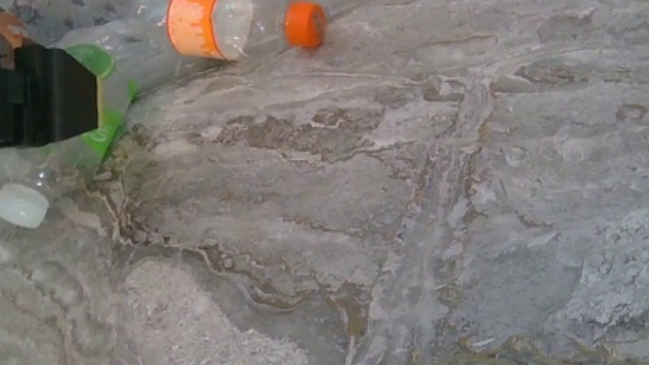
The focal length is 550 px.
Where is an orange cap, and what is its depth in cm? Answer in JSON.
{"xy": [305, 24], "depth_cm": 37.3}
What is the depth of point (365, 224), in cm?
30.3
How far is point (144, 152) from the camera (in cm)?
40.7
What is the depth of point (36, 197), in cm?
37.5
